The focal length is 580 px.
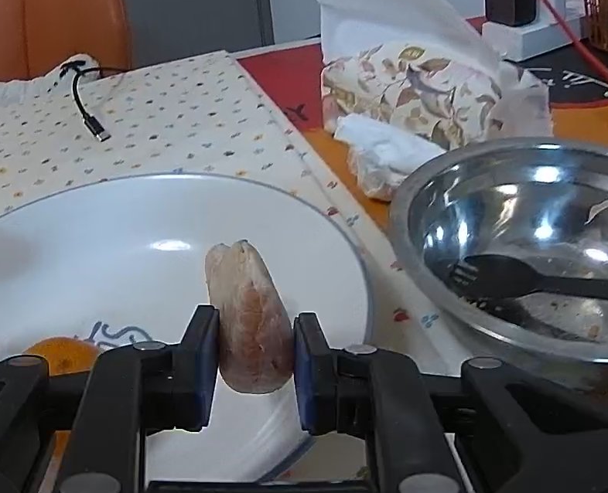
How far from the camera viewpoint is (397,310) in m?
0.240

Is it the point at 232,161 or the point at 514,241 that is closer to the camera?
the point at 514,241

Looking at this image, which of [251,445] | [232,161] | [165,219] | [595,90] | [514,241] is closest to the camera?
[251,445]

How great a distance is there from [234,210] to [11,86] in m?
0.759

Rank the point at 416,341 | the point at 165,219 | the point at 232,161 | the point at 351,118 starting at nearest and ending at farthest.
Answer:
the point at 416,341 → the point at 165,219 → the point at 351,118 → the point at 232,161

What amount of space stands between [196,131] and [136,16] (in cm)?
143.1

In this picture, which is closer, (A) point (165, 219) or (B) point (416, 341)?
(B) point (416, 341)

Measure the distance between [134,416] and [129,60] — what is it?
0.848m

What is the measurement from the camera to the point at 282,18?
172.3 centimetres

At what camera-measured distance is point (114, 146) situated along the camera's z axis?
42.3 centimetres

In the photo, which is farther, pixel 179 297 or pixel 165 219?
pixel 165 219

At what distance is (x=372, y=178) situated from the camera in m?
0.316

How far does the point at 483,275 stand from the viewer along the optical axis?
24.1cm

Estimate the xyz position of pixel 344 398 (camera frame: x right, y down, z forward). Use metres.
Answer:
(0.007, 0.026, 0.096)

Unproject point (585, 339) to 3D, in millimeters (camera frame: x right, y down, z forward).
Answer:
(118, 41, 220)

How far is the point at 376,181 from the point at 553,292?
124 mm

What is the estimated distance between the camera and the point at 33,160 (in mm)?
419

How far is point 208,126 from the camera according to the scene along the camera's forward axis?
1.433 ft

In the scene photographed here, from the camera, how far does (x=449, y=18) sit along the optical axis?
0.301m

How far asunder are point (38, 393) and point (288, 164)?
0.288 metres

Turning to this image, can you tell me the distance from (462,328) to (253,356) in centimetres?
10.1

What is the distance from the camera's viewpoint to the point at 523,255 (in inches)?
9.78

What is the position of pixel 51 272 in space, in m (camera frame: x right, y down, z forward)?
(-0.124, 0.015, 0.267)
